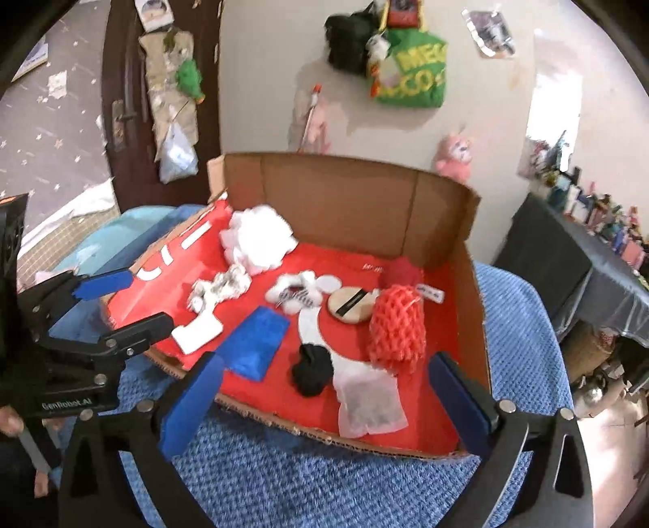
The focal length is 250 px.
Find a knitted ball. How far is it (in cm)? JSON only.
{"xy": [312, 368], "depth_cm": 18.8}
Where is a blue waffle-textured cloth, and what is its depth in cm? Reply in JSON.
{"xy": [325, 479], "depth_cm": 14.3}
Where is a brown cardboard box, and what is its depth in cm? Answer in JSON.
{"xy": [349, 195], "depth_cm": 30.6}
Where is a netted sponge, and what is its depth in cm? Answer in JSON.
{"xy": [398, 329], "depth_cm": 19.7}
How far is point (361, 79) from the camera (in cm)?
88.1
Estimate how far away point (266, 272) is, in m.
0.315
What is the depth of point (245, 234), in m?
0.283
